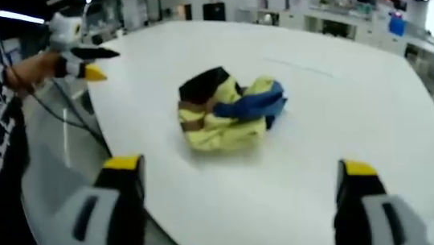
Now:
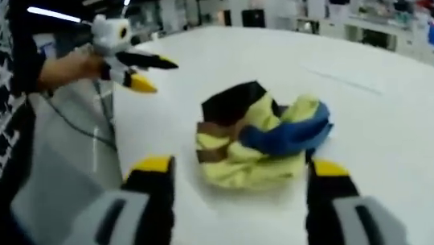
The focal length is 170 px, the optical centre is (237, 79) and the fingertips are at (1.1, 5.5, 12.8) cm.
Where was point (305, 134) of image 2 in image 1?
[262, 103]
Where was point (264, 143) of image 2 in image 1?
[231, 112]
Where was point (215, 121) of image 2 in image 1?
[190, 100]
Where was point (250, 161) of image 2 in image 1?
[223, 126]
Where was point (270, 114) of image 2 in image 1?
[234, 92]
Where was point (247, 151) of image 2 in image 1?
[220, 119]
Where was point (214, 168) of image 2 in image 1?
[195, 135]
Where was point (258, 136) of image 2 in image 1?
[227, 108]
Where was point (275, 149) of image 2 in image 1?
[240, 115]
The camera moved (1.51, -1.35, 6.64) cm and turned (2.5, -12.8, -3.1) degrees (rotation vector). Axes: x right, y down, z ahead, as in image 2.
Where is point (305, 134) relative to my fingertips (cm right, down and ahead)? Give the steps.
Same point in image 1: (262, 103)
Lens distortion: too large to triangulate
Depth by eye ≈ 18.6 cm
Right of the camera ≈ 8.2 cm
Down from the camera ≈ 6.7 cm
From the fingertips = (right, down, depth) - fingertips = (8.2, 6.7, 18.6) - (1.1, 5.5, 12.8) = (7.1, 1.2, 5.8) cm
Between the fingers? no
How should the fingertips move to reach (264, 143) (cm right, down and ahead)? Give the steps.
Same point in image 1: (231, 112)
Lens distortion: too large to triangulate
Depth by eye ≈ 19.6 cm
Right of the camera ≈ 3.3 cm
Down from the camera ≈ 7.7 cm
From the fingertips = (right, down, depth) - fingertips = (3.3, 7.7, 19.6) - (1.1, 5.5, 12.8) = (2.2, 2.2, 6.8) cm
Between the fingers? no
